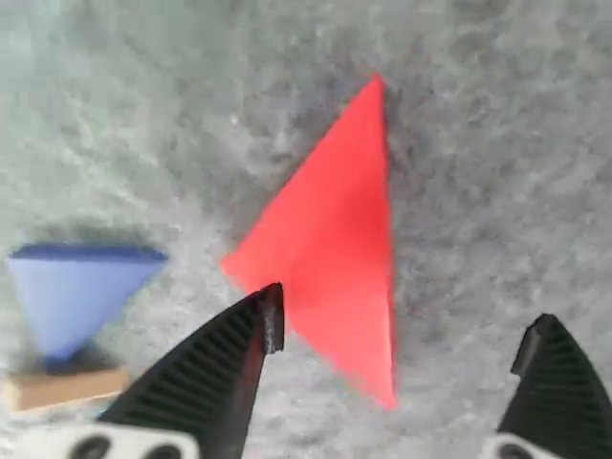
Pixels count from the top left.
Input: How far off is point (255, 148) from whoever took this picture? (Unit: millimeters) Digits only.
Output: 120
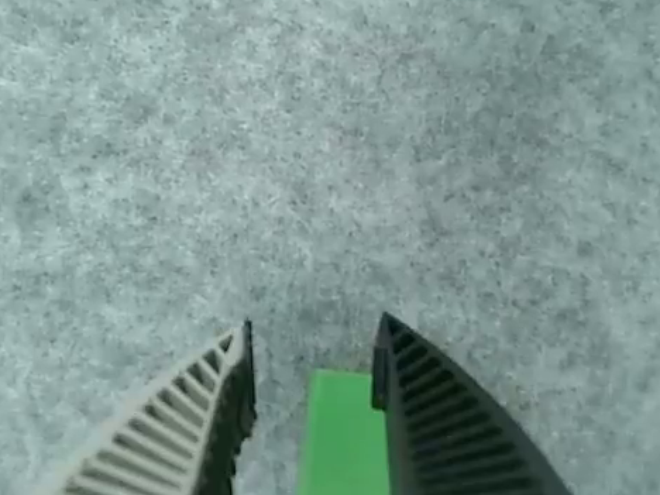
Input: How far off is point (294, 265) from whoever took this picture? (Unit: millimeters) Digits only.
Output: 161
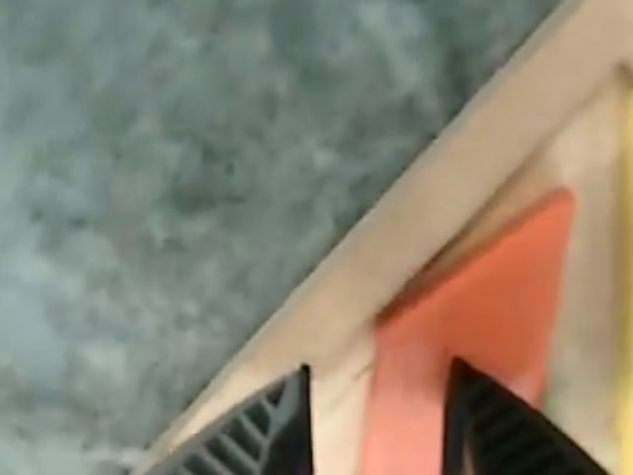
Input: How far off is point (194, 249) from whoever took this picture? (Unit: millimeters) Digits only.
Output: 131
